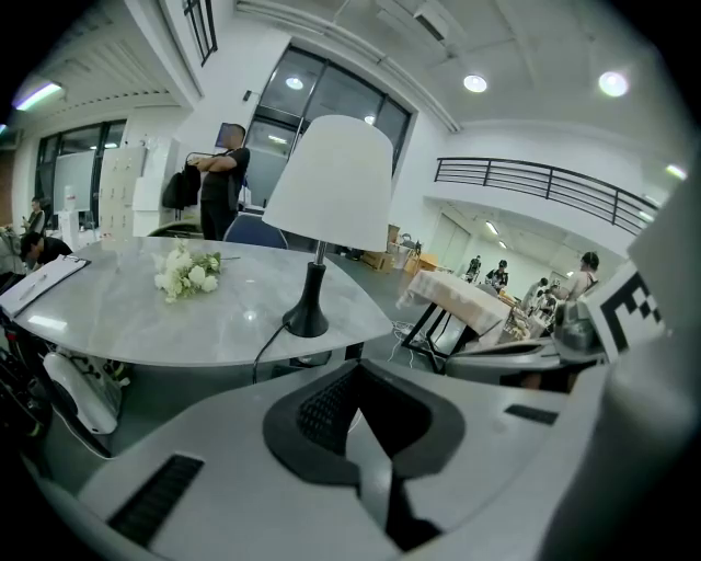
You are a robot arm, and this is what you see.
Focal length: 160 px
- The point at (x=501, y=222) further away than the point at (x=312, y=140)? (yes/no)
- Yes
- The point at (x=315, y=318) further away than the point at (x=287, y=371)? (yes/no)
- No
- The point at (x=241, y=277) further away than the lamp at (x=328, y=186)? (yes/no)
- Yes
